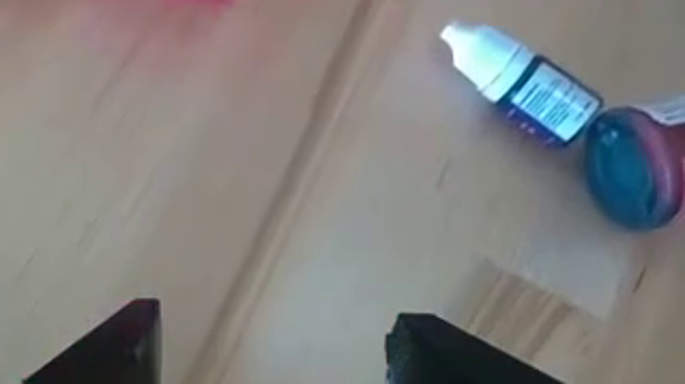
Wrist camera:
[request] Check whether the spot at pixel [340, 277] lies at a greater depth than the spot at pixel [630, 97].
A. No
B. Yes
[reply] A
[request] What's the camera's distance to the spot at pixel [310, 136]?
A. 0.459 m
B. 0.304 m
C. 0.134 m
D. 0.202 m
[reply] D
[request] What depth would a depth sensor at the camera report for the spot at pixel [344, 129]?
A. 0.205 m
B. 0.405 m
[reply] A
